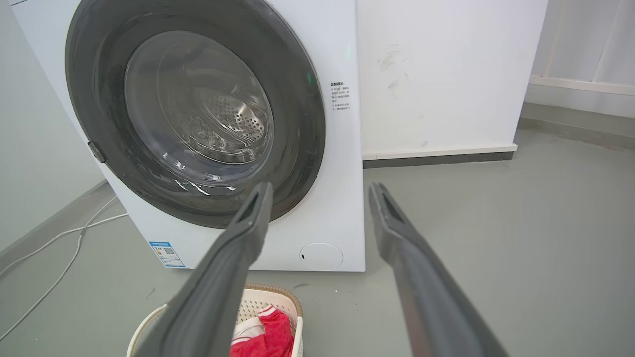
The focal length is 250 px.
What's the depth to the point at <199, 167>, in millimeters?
582
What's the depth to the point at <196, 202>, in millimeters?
552
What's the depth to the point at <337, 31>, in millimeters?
364
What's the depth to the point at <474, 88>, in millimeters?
916
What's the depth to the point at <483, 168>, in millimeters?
1015
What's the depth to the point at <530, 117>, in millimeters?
1252
